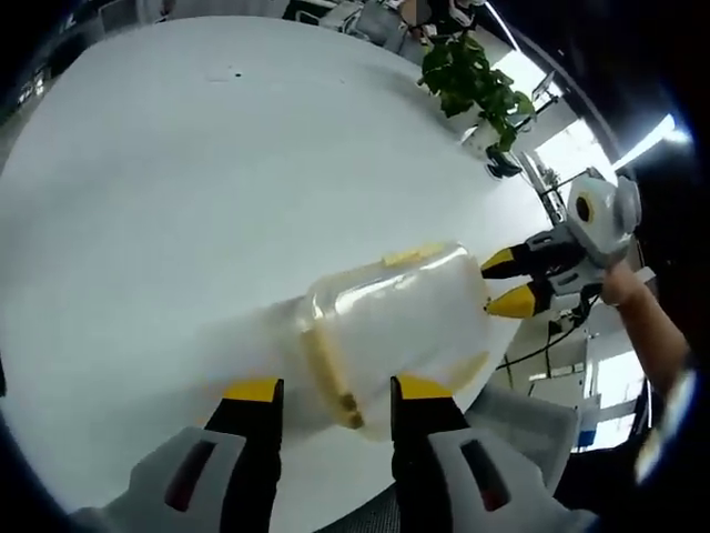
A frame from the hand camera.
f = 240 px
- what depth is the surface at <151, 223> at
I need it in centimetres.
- 15.3 centimetres
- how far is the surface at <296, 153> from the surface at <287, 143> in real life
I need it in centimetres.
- 1.9 centimetres
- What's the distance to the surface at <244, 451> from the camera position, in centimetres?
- 5.0 centimetres
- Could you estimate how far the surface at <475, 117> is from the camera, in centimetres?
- 49.7 centimetres
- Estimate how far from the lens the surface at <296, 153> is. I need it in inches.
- 9.9 inches
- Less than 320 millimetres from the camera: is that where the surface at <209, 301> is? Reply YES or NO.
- YES
